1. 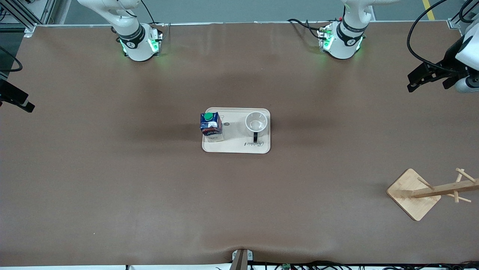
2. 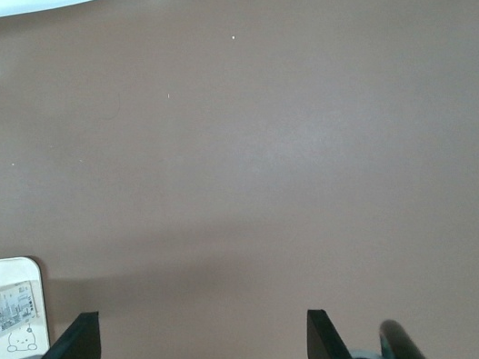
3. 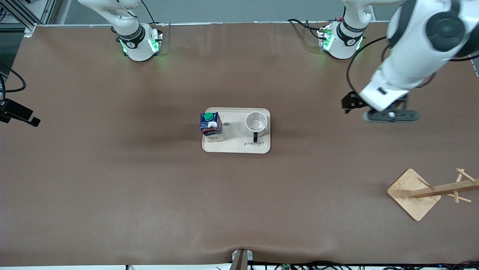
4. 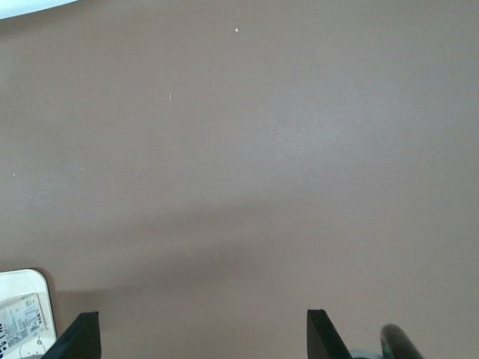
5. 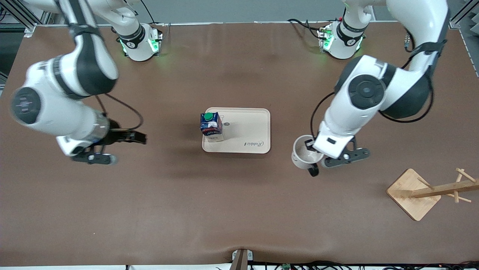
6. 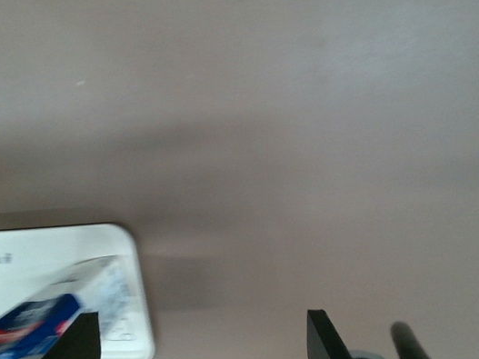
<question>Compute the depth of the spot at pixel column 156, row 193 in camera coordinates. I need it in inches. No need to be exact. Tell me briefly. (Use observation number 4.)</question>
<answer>The camera is 24 in from the spot at pixel column 156, row 193.</answer>
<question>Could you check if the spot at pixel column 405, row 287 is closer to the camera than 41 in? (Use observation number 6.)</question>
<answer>yes</answer>
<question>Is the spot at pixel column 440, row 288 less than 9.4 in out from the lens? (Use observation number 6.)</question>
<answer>no</answer>
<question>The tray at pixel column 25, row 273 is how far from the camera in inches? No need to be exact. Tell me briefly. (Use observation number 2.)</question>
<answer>25 in.</answer>
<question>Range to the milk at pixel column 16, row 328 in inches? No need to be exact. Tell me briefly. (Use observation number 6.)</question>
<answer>It's roughly 12 in from the lens.</answer>
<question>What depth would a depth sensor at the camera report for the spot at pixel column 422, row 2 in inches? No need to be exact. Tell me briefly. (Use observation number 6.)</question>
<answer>It's roughly 14 in from the lens.</answer>
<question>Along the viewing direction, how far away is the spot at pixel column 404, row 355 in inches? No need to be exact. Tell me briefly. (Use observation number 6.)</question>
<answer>It's 5 in away.</answer>
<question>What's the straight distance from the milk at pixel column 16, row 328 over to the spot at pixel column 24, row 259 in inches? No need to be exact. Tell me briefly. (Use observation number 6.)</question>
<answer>Estimated: 7 in.</answer>
